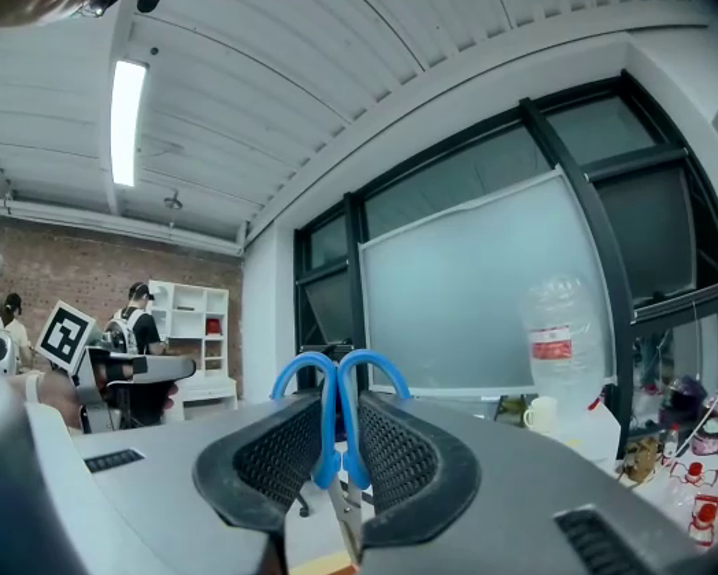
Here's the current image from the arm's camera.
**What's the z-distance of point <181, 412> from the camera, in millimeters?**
It's roughly 1479 mm from the lens.

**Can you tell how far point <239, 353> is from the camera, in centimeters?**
259.3 cm.

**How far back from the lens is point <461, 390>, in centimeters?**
It's roughly 117.6 cm from the lens.

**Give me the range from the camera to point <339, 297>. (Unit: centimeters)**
It's roughly 203.1 cm from the lens.

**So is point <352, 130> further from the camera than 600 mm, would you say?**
yep

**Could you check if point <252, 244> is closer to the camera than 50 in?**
nope

